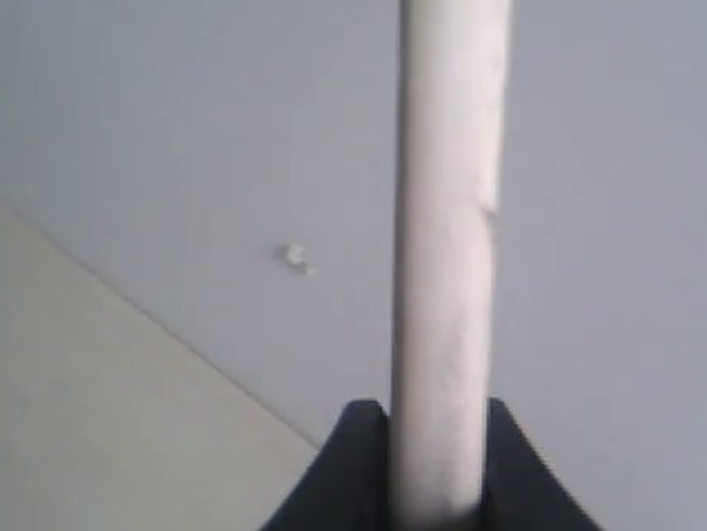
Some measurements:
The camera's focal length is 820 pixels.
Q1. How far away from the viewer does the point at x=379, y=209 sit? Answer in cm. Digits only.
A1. 40.0

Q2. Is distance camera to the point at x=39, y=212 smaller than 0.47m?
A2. nope

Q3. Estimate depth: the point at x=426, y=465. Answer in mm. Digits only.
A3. 86

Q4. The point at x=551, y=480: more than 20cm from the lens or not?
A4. nope

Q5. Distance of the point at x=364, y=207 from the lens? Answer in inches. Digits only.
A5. 16.0

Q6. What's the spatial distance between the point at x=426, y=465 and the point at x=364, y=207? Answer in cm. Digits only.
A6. 32.5

